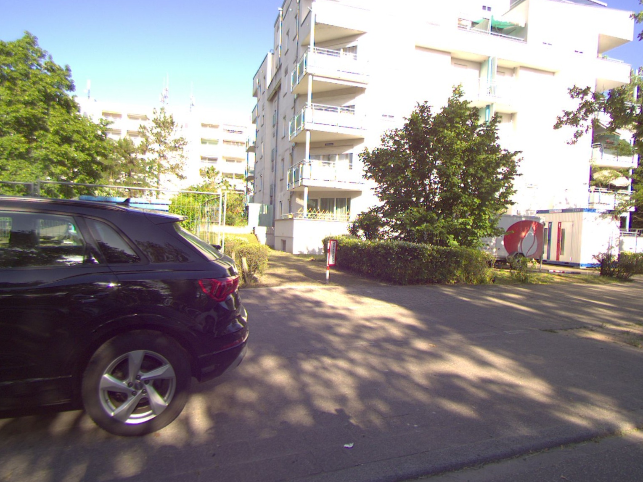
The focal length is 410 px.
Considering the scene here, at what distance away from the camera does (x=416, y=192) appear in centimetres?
1270

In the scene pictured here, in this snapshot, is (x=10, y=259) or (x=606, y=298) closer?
(x=10, y=259)

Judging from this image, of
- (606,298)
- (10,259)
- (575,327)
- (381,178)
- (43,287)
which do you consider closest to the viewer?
(43,287)

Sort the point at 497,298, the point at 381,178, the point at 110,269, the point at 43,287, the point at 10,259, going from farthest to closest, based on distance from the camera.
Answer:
the point at 381,178 > the point at 497,298 > the point at 10,259 > the point at 110,269 > the point at 43,287

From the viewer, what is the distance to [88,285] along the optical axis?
8.62 ft

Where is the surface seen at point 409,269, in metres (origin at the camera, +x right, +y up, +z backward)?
(2.25, -0.71, -10.70)

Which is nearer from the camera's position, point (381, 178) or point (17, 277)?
point (17, 277)

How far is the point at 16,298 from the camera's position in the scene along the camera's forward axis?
2511 millimetres

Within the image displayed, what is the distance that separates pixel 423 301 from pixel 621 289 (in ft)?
22.3

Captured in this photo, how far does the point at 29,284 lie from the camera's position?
8.59 ft

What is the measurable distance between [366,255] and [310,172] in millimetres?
10582

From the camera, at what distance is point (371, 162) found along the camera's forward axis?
42.6ft

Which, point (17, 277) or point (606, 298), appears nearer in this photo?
point (17, 277)

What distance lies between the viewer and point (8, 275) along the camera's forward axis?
8.28 ft

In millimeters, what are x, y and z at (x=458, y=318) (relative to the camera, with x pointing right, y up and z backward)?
(2274, -1231, -6925)

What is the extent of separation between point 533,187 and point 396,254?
20.7 m

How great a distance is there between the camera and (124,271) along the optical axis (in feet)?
9.11

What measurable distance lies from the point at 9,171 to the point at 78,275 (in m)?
22.9

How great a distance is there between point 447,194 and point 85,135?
19.5 m

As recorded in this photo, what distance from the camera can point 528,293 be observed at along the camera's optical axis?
31.7ft

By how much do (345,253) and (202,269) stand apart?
32.8ft

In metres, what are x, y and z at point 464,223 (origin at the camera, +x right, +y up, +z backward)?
(4.13, 0.50, -12.14)

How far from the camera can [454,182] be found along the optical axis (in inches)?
466
